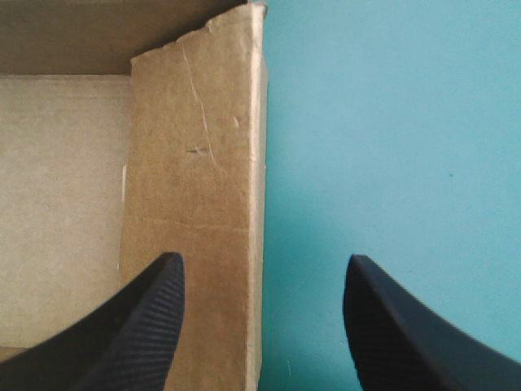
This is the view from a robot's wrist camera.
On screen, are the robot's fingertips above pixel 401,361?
Yes.

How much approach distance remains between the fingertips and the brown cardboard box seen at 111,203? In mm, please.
138 millimeters more.

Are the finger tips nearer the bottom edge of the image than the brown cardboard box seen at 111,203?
Yes.

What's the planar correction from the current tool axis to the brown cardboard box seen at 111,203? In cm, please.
It's 9.9 centimeters left and 3.7 centimeters down.

